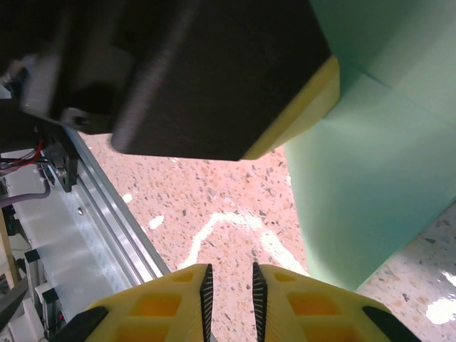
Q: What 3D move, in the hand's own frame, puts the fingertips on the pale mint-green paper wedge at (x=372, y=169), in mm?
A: 48 millimetres right, 31 millimetres up, 19 millimetres forward
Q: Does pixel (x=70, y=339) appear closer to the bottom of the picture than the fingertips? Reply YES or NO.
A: YES
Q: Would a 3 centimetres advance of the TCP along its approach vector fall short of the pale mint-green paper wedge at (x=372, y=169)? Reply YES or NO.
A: NO
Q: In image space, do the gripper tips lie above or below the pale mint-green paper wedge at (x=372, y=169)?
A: below
